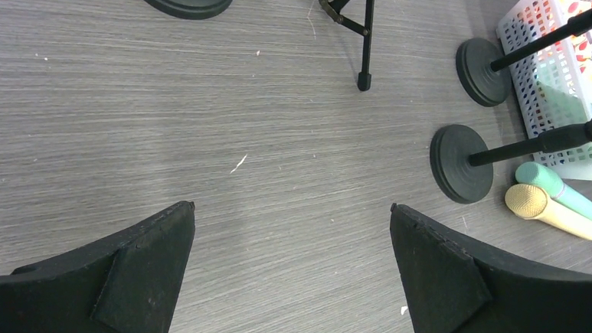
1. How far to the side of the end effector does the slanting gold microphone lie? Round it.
Right: 32 cm.
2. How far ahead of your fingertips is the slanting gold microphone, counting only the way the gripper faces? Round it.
17 cm.
